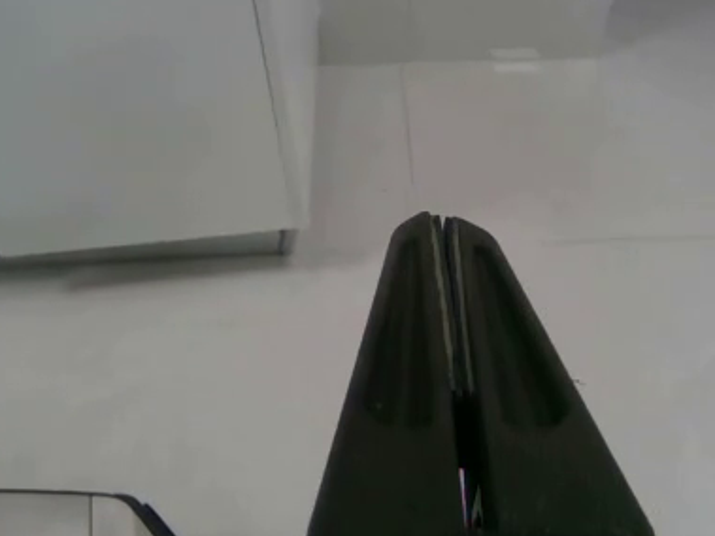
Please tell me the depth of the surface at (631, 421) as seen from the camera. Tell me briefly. Seen from the camera, the surface at (631, 421) lies at a depth of 68.1 centimetres.
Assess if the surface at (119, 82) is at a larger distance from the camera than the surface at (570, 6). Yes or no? No
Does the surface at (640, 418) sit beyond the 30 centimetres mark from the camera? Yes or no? Yes
